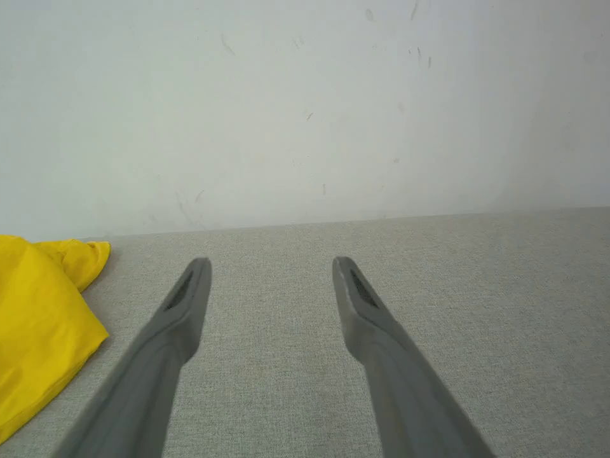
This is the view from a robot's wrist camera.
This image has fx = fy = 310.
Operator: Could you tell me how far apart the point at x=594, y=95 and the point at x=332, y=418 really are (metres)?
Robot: approx. 0.659 m
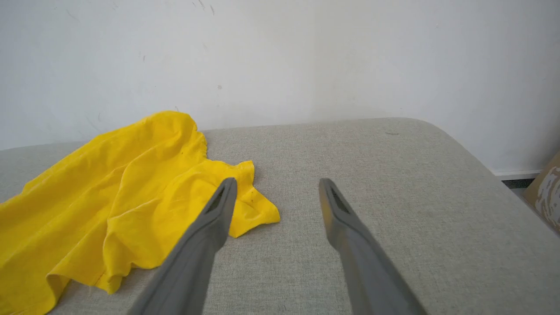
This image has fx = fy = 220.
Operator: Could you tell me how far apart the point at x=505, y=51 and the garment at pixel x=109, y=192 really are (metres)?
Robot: approx. 0.762 m
